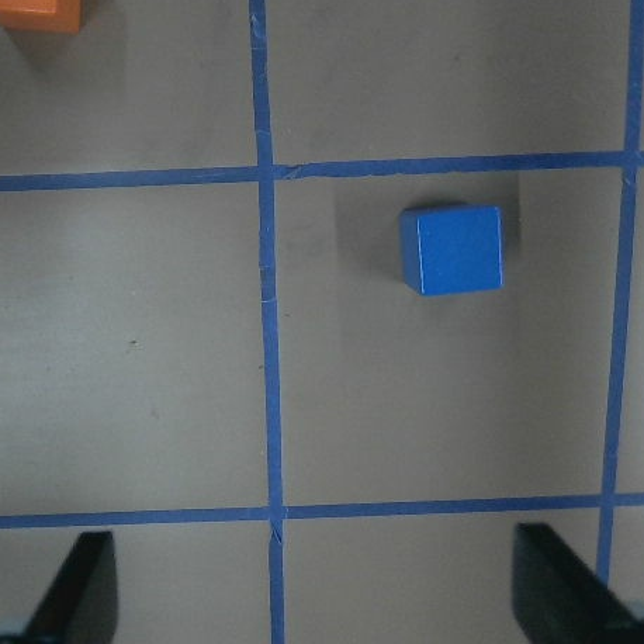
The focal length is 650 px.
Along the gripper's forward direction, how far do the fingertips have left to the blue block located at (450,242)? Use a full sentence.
Only counting the approach direction, the blue block located at (450,242) is forward of the fingertip plane by 231 millimetres.
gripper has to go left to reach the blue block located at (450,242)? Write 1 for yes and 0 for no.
0
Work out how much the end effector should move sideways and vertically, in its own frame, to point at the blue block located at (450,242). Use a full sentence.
The alignment correction needed for the blue block located at (450,242) in the tool frame is 99 millimetres to the right and 75 millimetres up.
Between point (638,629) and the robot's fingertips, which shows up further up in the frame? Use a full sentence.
In the frame, the robot's fingertips appear further up.
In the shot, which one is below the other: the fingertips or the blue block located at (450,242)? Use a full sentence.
The fingertips appear below the blue block located at (450,242) in the shot.
